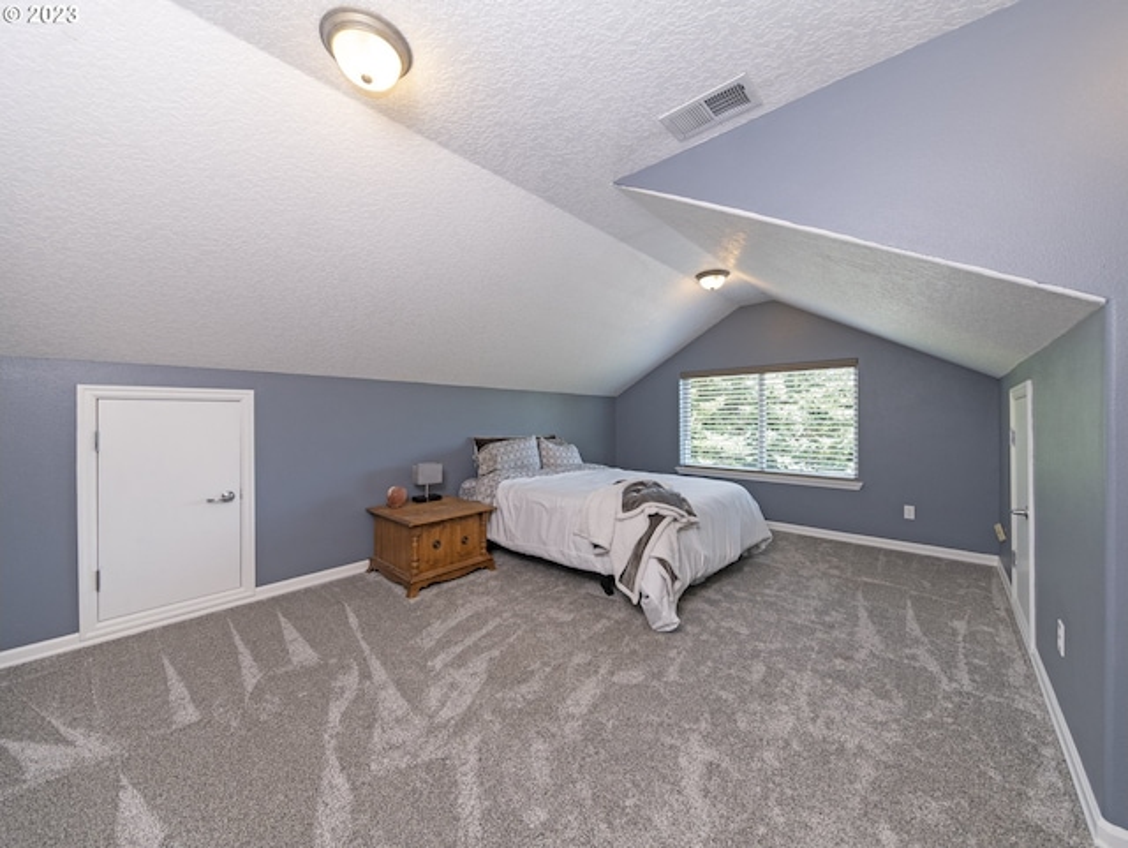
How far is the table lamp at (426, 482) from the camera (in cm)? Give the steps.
Edges: (428, 461), (428, 502)
True size ≈ 35.5 cm
Size in pixels = 502 - 461 = 41 px
Focal length ≈ 440 px
Distance = focal length * true size / size in pixels = 440 * 35.5 / 41 = 381.0 cm
